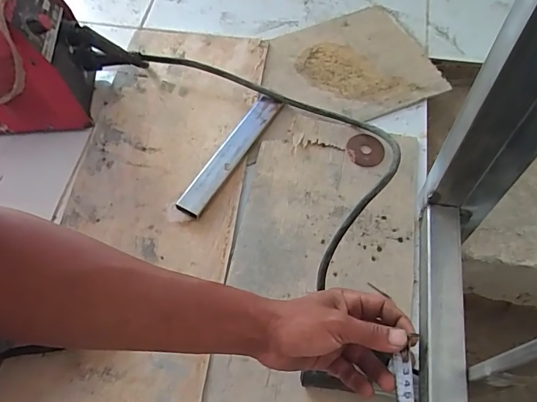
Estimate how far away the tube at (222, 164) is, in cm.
58.0
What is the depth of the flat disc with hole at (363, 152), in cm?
59.3
